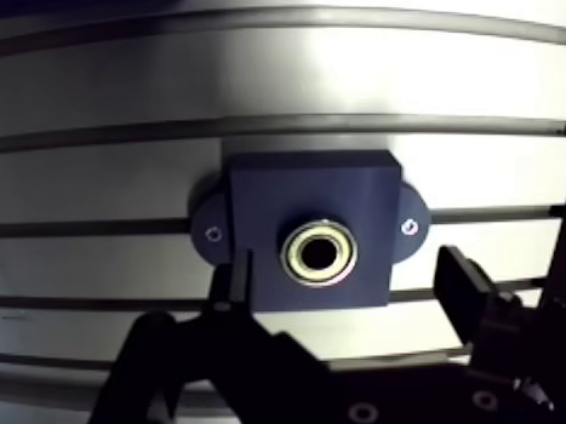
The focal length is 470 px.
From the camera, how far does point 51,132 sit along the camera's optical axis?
213mm

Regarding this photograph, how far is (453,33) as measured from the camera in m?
0.196

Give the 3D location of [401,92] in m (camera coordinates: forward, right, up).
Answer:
(0.207, 0.055, 0.055)

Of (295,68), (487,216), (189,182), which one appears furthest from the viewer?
(487,216)

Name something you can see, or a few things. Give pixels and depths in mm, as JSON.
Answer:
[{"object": "bearing", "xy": [320, 252], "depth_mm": 212}, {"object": "housing", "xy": [312, 181], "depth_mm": 198}]

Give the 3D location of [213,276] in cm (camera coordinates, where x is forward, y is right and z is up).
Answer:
(15.8, -2.4, -2.2)

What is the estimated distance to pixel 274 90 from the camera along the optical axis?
204mm

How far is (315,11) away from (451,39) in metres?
0.065

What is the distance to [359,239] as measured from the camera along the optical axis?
8.32 inches

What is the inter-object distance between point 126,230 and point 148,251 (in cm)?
1.6

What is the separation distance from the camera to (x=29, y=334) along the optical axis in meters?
0.259

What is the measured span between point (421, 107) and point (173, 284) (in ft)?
0.516

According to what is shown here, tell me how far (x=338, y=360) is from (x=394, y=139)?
0.140 meters

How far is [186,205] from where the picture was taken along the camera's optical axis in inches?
8.91

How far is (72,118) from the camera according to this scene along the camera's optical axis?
203 mm

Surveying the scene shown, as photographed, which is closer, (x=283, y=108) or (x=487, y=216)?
(x=283, y=108)

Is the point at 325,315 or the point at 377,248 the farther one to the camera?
the point at 325,315

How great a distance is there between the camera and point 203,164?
0.716 ft
